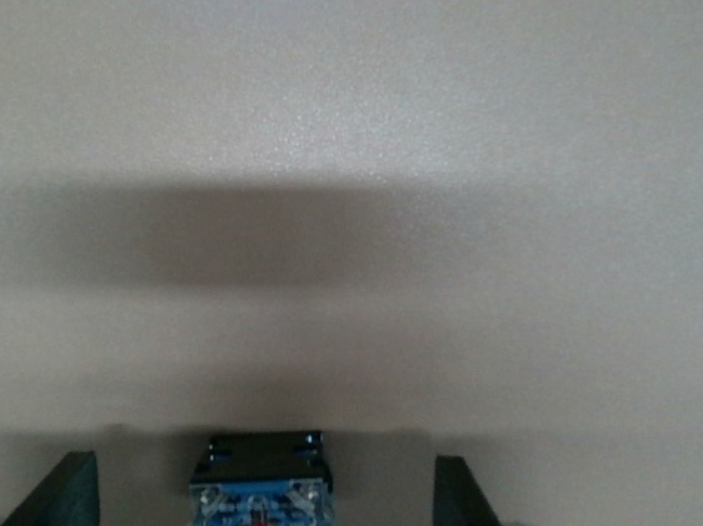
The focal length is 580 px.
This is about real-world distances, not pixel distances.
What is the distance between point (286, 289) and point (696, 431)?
0.411 feet

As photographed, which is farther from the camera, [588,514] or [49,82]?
[588,514]

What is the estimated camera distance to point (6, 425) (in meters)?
0.155

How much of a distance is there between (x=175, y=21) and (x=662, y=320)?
157 millimetres

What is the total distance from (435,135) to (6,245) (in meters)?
0.121

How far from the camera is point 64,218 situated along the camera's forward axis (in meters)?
0.150

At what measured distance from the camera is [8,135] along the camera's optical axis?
147mm

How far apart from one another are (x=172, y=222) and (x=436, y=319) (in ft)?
0.254

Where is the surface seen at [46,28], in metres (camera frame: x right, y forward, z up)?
(-0.080, 0.145, 0.062)

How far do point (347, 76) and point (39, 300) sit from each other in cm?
10.4

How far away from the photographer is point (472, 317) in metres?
0.163

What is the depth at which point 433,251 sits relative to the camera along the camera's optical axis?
160 millimetres

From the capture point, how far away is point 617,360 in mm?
168

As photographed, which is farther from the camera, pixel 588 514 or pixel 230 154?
pixel 588 514

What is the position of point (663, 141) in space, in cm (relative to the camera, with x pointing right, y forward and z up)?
(8.5, 16.2, 3.3)

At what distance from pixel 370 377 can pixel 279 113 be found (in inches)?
3.02

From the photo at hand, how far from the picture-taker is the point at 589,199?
0.531 ft

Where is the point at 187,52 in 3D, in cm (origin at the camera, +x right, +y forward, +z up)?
(-4.3, 14.8, 5.6)

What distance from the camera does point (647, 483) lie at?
0.173 m

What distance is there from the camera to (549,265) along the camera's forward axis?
163 mm
